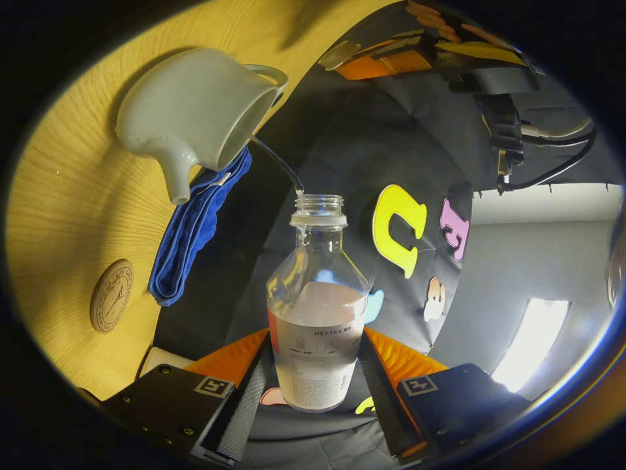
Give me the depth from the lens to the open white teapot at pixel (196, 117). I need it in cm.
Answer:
The distance between the lens and the open white teapot at pixel (196, 117) is 5.3 cm.
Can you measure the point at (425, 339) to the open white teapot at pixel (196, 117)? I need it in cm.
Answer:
The real-world distance between the point at (425, 339) and the open white teapot at pixel (196, 117) is approximately 116.8 cm.
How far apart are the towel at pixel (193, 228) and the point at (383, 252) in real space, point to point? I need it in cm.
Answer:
The towel at pixel (193, 228) and the point at (383, 252) sit about 59.2 cm from each other.
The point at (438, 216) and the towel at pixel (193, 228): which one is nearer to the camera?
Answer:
Looking at the point at (438, 216) and the towel at pixel (193, 228), the camera sits closer to the towel at pixel (193, 228).
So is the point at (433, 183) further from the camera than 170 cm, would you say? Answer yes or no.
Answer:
no
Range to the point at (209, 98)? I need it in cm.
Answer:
The depth of the point at (209, 98) is 5.2 cm.
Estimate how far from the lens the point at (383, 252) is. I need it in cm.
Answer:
In this image, the depth of the point at (383, 252) is roughly 67.4 cm.
